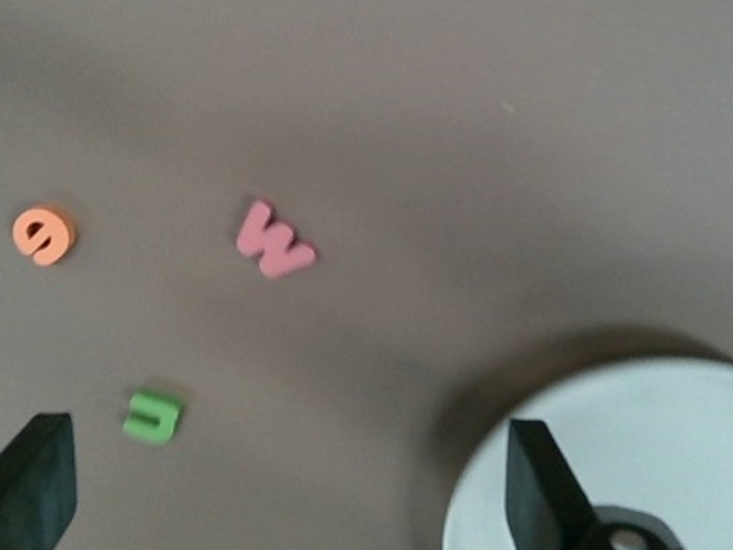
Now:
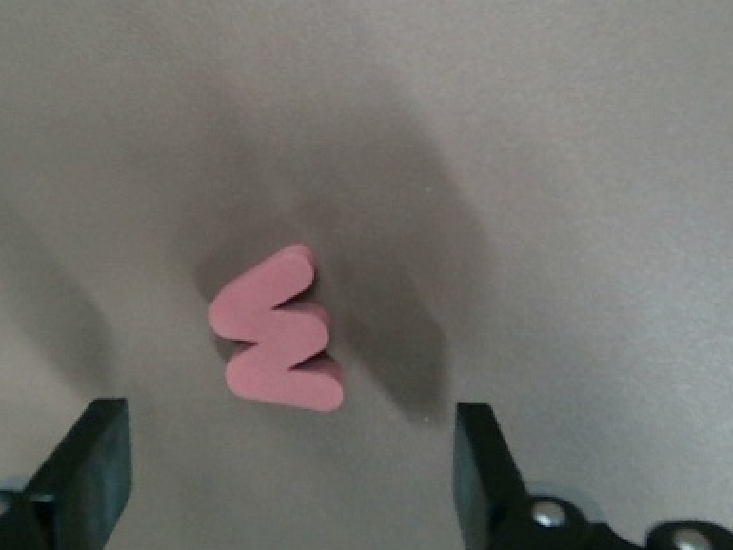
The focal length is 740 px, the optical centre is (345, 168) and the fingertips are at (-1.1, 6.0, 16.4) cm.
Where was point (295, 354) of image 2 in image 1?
[283, 247]
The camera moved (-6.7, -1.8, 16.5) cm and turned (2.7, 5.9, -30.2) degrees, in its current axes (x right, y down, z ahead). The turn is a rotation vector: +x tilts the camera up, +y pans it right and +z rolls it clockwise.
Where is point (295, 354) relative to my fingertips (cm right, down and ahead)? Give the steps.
Match in image 1: (283, 247)
Lens distortion: small
Corrected for the turn = (283, 247) rotated by (-2.7, -5.9, 30.2) degrees = (167, 220)
Disparity in y = 220 - 354 = -134 px
Pixels from centre = 220 - 168 = 52 px
Depth = (focal length * move down - pixels from centre * move ahead) / disparity = (740 * (-1.8) - 52 * 16.5) / (-134) = (-1332 - 858) / (-134) = -2190 / (-134) = 16.3 cm
Right of the camera = (x - centre x) * depth / focal length = (295 - 345) * 16.3 / 740 = -1.1 cm
Down from the camera = (y - centre y) * depth / focal length = (354 - 168) * 16.3 / 740 = 4.1 cm
From the fingertips = (right, down, depth) - fingertips = (-1.1, 4.1, 16.3) - (-1.1, 6.0, 16.4) = (0.0, -1.9, -0.1) cm
Would the fingertips close on that exact spot? no
